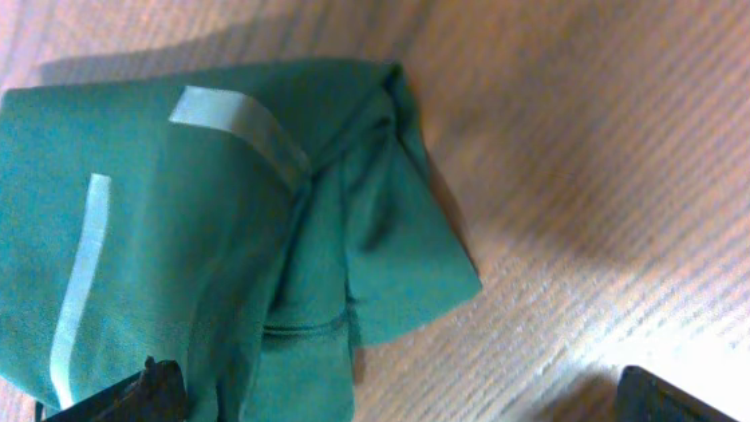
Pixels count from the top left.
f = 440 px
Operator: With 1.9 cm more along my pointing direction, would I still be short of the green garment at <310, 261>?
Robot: yes
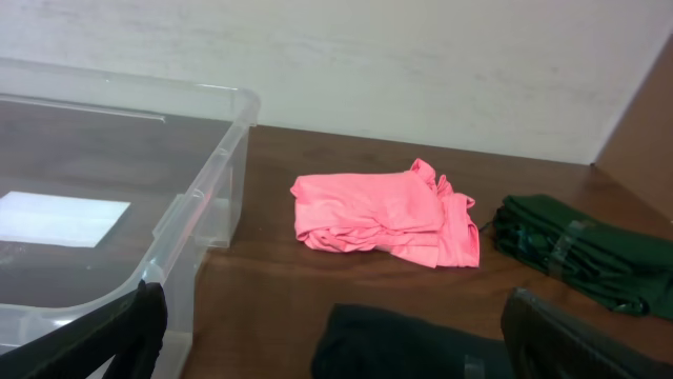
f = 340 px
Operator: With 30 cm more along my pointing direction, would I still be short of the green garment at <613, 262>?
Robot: no
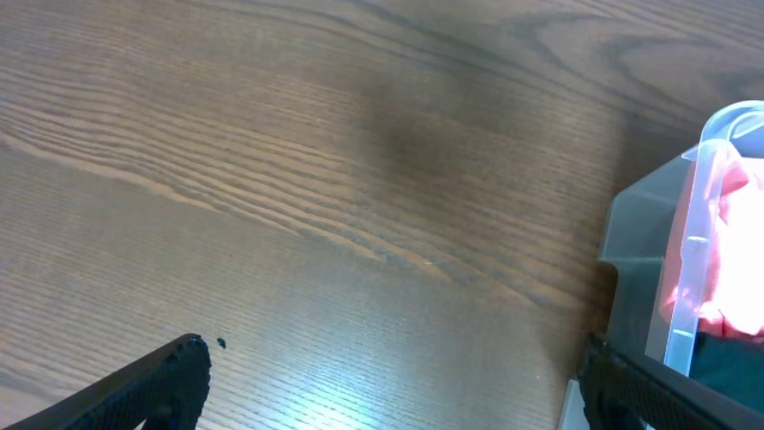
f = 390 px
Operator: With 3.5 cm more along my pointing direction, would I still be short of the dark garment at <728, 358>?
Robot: yes
